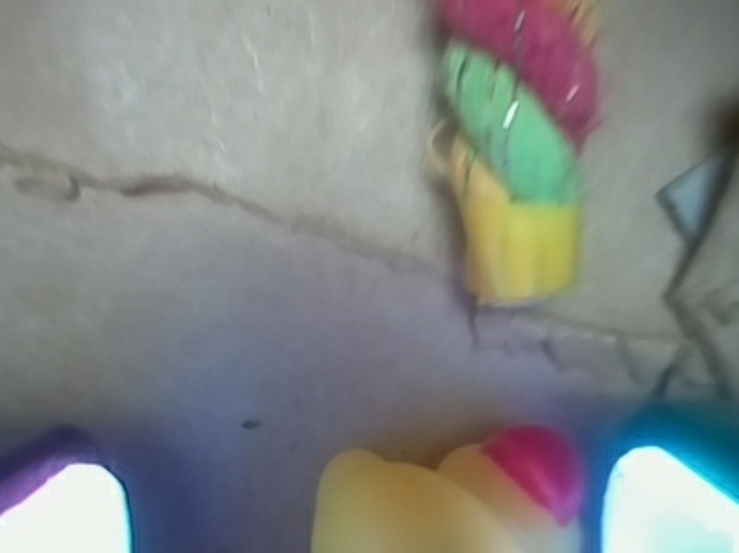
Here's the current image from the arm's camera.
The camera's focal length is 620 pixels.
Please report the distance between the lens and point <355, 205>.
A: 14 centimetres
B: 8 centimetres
B
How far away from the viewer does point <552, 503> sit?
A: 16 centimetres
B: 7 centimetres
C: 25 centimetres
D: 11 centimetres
B
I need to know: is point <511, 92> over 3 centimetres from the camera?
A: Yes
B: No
A
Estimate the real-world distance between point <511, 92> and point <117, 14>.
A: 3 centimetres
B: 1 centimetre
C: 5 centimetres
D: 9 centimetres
C
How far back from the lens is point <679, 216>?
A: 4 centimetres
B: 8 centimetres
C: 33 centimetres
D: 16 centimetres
B
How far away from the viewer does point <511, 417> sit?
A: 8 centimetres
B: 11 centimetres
A
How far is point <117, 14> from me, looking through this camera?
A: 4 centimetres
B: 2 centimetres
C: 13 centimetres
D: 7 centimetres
D
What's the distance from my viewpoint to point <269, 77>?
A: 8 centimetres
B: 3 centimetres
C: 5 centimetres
A
